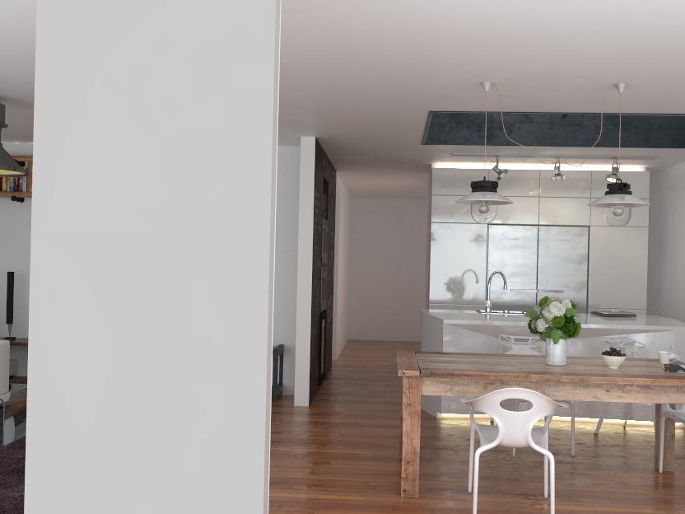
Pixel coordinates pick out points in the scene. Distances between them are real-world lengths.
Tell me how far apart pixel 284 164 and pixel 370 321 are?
19.6 feet

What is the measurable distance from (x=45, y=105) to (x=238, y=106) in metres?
0.64

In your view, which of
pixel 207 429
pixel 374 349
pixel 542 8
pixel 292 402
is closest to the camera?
pixel 207 429

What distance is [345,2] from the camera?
3292 millimetres

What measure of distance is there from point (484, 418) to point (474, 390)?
237 cm

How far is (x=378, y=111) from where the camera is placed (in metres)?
5.61

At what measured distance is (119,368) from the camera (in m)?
2.38

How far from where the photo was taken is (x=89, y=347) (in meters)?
2.38

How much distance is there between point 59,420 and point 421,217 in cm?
1076

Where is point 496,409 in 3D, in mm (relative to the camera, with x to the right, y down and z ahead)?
(818, 810, 3859)

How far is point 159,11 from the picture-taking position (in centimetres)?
238

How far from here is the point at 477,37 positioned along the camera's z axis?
3.74 metres

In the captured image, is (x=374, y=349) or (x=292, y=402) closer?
(x=292, y=402)

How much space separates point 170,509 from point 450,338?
4.23 meters

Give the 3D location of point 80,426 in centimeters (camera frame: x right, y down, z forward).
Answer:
(-86, 55, 239)

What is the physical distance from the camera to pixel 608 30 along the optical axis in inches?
141

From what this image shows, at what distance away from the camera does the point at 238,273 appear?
2.35 m

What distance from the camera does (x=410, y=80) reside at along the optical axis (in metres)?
4.63

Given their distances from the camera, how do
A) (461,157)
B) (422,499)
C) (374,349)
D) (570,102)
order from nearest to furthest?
(422,499) → (570,102) → (461,157) → (374,349)

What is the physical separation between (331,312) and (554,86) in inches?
193

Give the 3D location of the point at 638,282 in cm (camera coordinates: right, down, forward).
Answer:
(328, 28, 807)

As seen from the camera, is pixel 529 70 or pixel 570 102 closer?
pixel 529 70

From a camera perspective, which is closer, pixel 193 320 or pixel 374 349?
pixel 193 320
